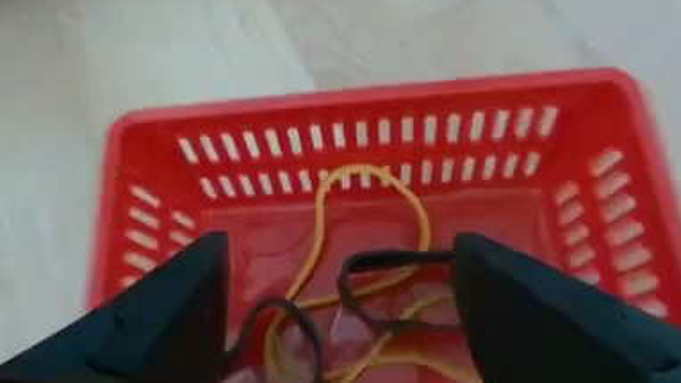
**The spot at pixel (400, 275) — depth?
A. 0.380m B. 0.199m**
B

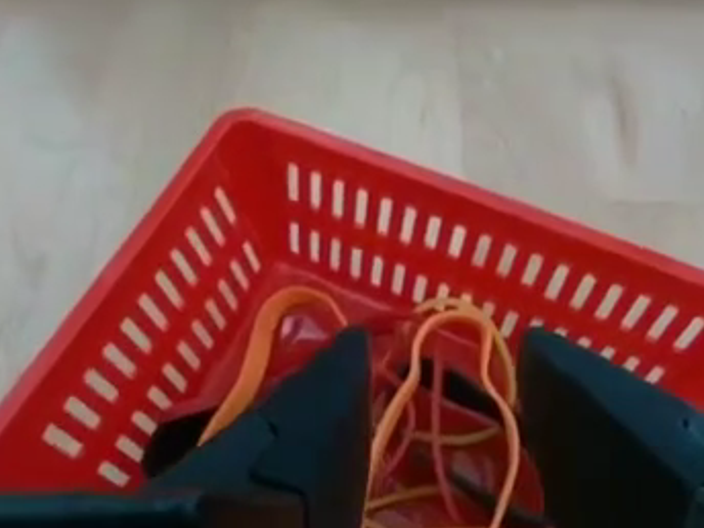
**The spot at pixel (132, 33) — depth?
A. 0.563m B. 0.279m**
B

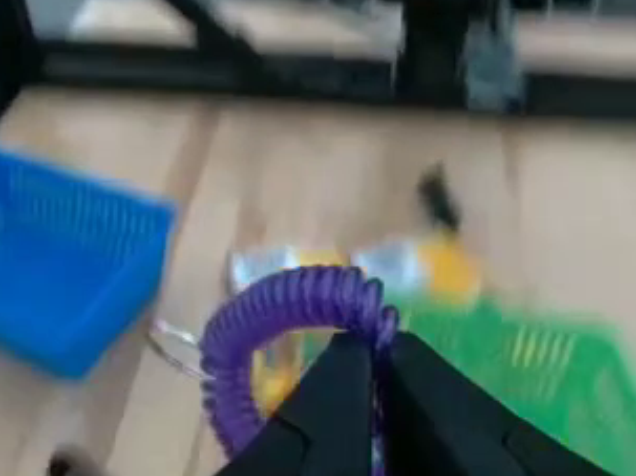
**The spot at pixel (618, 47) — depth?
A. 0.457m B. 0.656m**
B

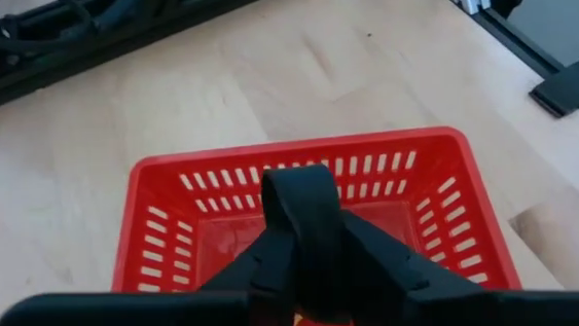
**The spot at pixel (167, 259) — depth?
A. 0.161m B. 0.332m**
A

